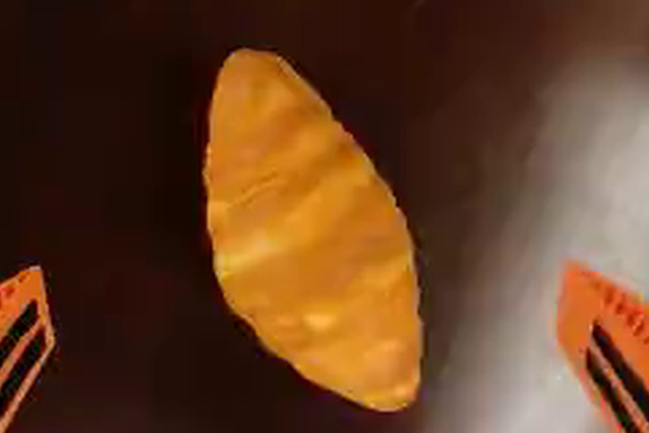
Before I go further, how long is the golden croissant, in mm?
108
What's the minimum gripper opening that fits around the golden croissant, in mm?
65
